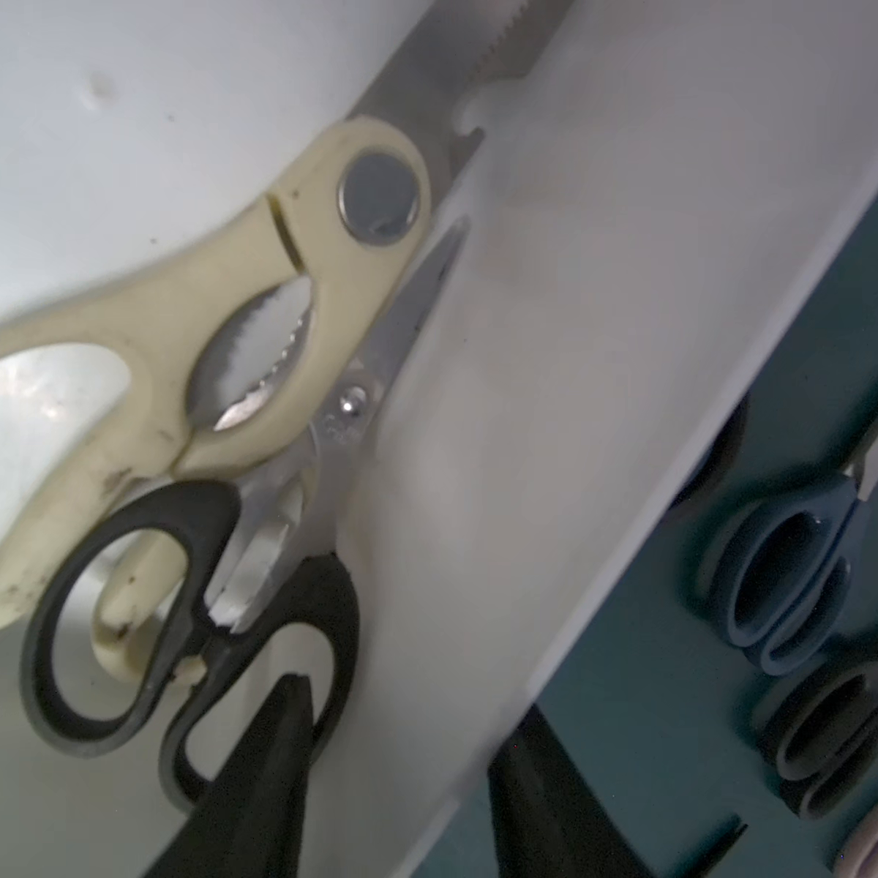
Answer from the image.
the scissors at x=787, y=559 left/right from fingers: right 14.7 cm
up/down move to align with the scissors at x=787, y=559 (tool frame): down 2.7 cm
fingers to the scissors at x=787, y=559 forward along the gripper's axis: 7.7 cm
